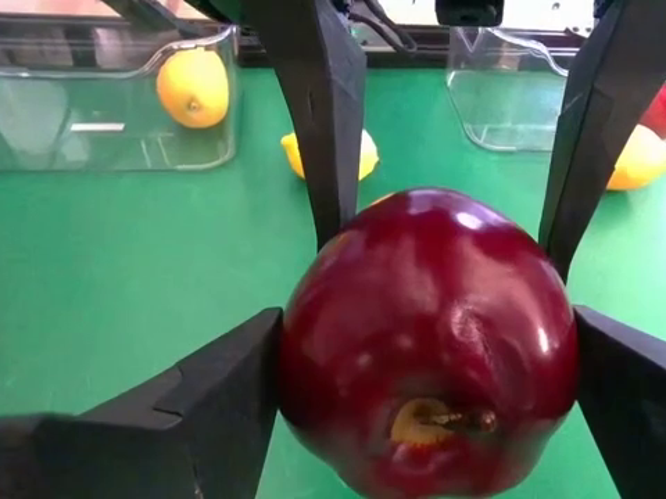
1. Give the up/down error between the gripper's forward axis and the yellow plastic lemon at column 193, row 78, measured in the wrist camera view. Tell me briefly.
Roughly 58 mm up.
2. how far away is the red fruit at column 428, row 374 from the camera in this shot
Tell me briefly.
The camera is 81 mm from the red fruit at column 428, row 374.
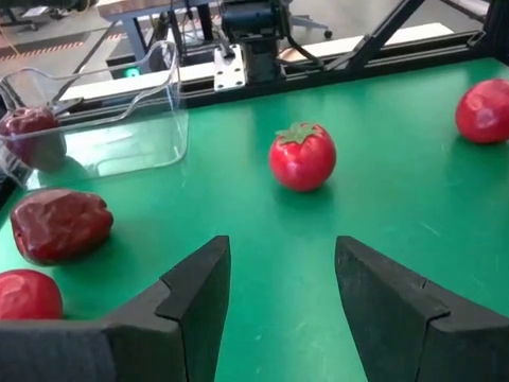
3. Give the up/down error between the gripper's forward axis and the bright red tomato-like fruit at column 16, row 295, measured in the wrist camera view. Tell me briefly.
Roughly 100 mm down.
4. how far away is the bright red tomato-like fruit at column 16, row 295 from the camera in this shot
Tell me briefly.
The camera is 250 mm from the bright red tomato-like fruit at column 16, row 295.
